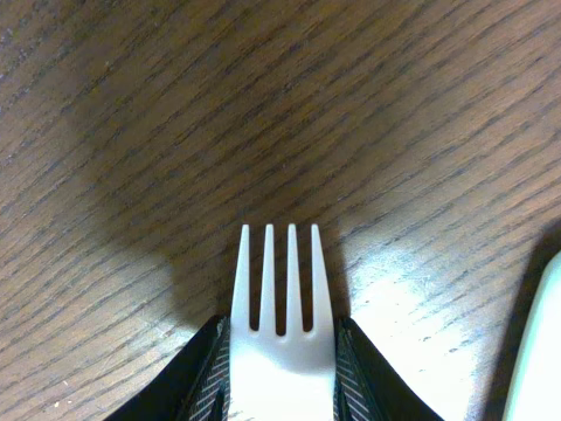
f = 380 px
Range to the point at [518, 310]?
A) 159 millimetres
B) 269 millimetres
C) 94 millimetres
C)
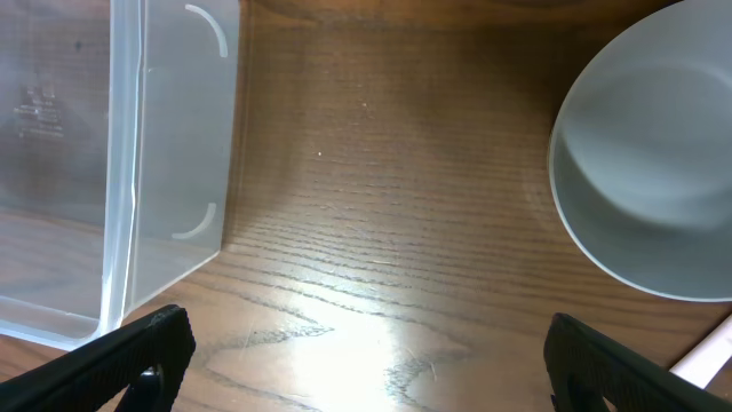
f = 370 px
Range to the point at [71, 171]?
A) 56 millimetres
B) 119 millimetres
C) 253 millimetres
C)
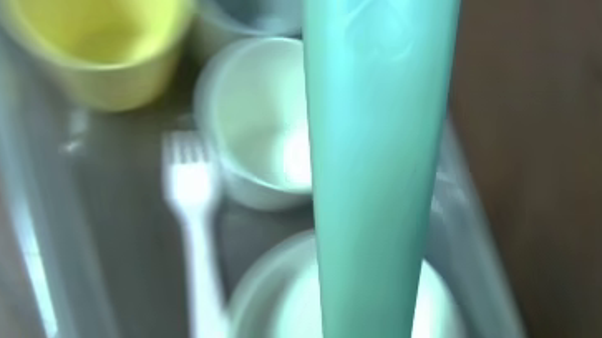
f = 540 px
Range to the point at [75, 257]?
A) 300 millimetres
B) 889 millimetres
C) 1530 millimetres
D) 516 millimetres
A)
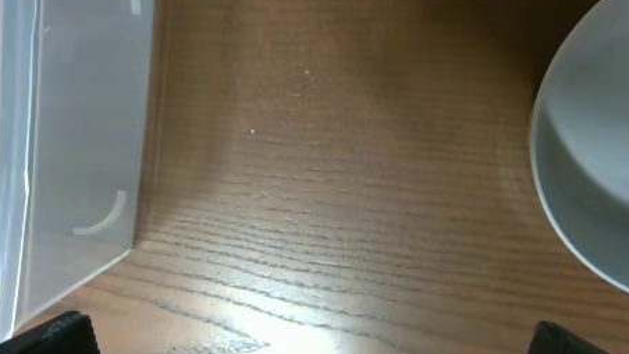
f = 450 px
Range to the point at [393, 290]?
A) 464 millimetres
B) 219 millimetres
B)
